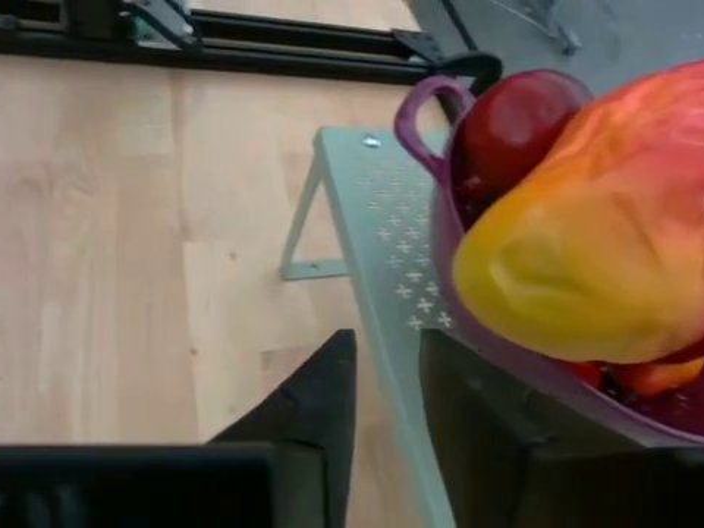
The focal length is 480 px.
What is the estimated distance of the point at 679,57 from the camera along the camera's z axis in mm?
3009

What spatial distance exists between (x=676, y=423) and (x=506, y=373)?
12.5 cm

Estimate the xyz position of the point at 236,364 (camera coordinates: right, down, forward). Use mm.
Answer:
(-82, 71, 334)

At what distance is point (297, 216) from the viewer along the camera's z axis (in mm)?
321

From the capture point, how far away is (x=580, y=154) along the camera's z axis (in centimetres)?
12.0

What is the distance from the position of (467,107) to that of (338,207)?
3.22 inches

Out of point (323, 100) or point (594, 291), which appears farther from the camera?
point (323, 100)

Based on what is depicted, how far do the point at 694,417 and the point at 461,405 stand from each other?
0.136 metres

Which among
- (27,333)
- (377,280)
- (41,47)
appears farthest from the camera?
(41,47)

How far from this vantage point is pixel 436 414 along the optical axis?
9.2 centimetres

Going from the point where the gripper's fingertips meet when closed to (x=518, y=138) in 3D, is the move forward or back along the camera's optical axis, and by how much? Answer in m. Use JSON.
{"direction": "forward", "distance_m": 0.053}

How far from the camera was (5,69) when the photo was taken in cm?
40.9

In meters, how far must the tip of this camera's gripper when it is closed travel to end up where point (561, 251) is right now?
0.046

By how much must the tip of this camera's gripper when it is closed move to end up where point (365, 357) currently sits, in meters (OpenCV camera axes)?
(0.003, 0.053, 0.257)

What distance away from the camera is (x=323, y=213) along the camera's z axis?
1.404ft

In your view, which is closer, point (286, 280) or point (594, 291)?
point (594, 291)

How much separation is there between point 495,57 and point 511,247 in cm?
52.8

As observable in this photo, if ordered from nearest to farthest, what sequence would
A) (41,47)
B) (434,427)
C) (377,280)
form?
(434,427) → (377,280) → (41,47)

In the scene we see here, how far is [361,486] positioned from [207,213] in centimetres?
24.1

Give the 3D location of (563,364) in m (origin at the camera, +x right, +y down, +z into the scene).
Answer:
(0.061, 0.029, 0.137)

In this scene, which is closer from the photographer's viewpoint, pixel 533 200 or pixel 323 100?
pixel 533 200

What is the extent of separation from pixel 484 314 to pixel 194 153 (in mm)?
366

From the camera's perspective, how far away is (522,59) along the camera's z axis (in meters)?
2.445

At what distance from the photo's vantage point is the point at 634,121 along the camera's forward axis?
0.390 feet

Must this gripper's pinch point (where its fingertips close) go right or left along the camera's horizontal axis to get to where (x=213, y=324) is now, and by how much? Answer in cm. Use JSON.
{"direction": "left", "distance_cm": 10.9}

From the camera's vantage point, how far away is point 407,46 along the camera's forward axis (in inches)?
22.41

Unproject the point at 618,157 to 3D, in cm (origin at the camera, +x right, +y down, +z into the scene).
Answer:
(6.4, -2.5, 11.4)
